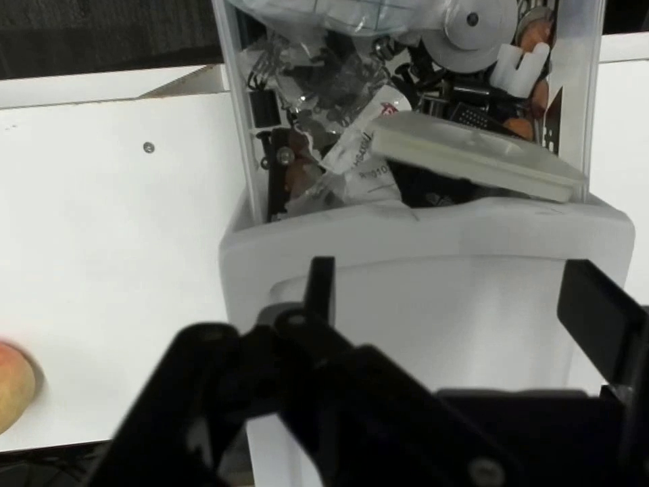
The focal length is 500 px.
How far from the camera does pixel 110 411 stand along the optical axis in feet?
1.489

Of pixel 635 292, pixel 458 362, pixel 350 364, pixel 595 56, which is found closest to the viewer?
pixel 350 364

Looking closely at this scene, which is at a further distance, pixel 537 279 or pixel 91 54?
pixel 91 54

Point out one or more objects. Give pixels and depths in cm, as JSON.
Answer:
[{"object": "white printed slip", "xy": [366, 145], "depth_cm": 22.6}]

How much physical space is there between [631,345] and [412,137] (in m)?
0.117

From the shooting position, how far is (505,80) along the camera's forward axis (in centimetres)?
22.5

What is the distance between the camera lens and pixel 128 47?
42.53 inches

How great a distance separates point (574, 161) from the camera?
22.1cm

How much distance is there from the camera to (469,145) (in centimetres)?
20.8

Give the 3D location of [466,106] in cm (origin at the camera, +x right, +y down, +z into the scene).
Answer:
(6.7, -6.4, 22.8)

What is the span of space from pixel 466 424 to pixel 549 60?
204 mm

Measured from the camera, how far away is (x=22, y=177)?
0.364 metres

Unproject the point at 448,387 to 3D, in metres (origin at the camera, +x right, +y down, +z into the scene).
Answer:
(0.063, 0.073, 0.246)

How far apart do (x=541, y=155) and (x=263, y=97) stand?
0.421ft

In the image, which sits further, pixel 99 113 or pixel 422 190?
pixel 99 113

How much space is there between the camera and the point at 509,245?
0.686ft

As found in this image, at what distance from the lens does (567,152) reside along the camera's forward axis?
0.226 metres

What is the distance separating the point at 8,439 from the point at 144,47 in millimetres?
859
